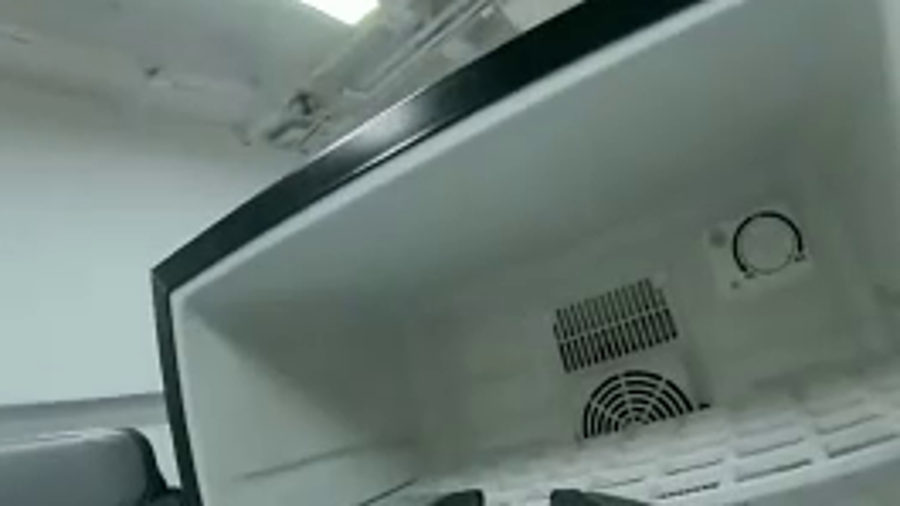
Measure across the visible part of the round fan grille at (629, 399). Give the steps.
True size ~ 6.8 cm
Endpoints: (586, 410), (678, 387)
Size in the image = sqrt((678 - 586)**2 + (410 - 387)**2) = 95 px
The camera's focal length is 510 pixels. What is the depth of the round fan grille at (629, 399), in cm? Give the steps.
Distance = focal length * true size / size in the image = 510 * 6.8 / 95 = 36.5 cm
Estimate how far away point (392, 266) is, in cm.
30.2
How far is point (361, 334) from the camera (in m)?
0.387
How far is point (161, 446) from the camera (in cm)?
219.9
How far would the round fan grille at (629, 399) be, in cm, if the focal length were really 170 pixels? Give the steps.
Distance = focal length * true size / size in the image = 170 * 6.8 / 95 = 12.2 cm
